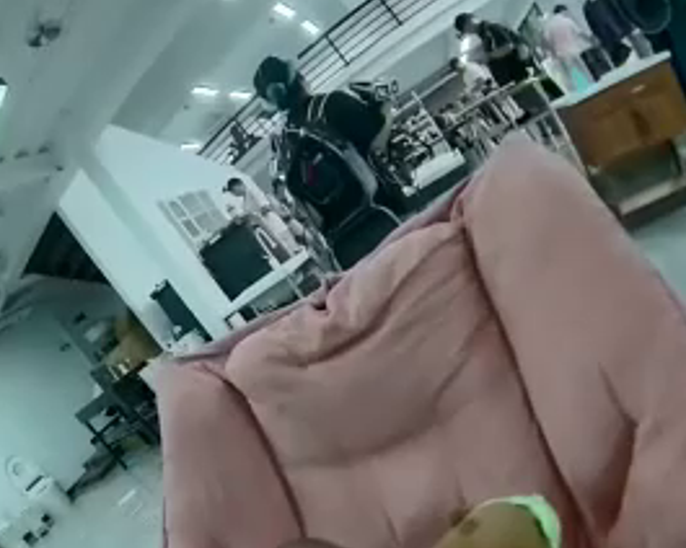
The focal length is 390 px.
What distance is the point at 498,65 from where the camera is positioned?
11.591ft

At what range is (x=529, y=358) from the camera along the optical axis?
39.0cm

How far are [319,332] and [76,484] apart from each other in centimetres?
484.9

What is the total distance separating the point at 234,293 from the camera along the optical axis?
121.08 inches

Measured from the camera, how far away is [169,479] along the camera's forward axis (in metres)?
0.444

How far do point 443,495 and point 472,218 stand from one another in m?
0.320

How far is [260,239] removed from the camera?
2979 mm

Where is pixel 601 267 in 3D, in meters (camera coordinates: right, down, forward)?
(0.225, -0.015, 0.327)

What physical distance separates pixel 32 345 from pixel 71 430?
121.5cm

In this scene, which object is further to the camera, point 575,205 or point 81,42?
point 81,42

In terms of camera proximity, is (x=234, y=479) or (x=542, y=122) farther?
(x=542, y=122)

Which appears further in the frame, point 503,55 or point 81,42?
point 503,55

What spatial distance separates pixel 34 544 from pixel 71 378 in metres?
2.085

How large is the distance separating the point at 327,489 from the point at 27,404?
4893 mm

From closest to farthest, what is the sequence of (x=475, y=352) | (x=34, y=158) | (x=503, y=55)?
(x=475, y=352) < (x=34, y=158) < (x=503, y=55)

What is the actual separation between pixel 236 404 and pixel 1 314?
4958 mm

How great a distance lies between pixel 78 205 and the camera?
3.314 meters

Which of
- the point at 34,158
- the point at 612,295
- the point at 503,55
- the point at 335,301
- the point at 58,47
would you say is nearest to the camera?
the point at 612,295

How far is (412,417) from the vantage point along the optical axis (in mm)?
442

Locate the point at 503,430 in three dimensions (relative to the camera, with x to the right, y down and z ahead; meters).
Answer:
(0.181, 0.161, 0.398)

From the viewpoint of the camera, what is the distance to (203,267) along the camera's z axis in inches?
123.12

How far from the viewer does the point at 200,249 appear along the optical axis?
10.552 ft

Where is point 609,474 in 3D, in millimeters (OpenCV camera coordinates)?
(243, 158, 290)
